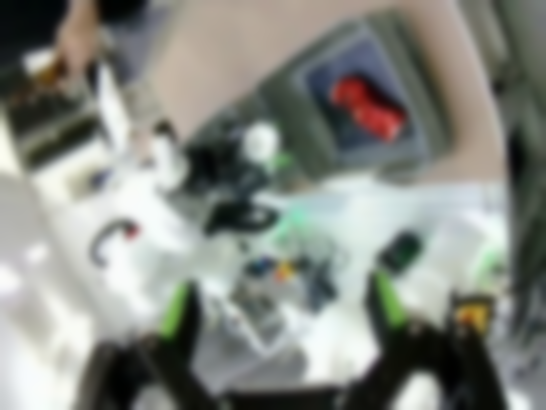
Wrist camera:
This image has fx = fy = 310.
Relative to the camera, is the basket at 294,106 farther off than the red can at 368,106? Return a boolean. true
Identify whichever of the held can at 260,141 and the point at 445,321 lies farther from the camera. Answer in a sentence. Checking the held can at 260,141 against the point at 445,321, the farther from the camera turns out to be the point at 445,321.
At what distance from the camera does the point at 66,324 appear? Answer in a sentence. Seen from the camera, the point at 66,324 lies at a depth of 3.072 m.
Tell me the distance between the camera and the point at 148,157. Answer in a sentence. The camera is separated from the point at 148,157 by 2.363 m.
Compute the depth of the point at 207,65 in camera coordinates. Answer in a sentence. The z-distance from the camera to the point at 207,65 is 0.799 m.
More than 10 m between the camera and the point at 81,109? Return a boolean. false
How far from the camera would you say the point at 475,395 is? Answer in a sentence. The point at 475,395 lies at roughly 0.062 m from the camera.
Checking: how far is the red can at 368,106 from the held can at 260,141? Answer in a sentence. The Euclidean distance from the red can at 368,106 to the held can at 260,141 measures 0.174 m.
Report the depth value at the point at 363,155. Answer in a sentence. Measured from the camera, the point at 363,155 is 0.548 m away.
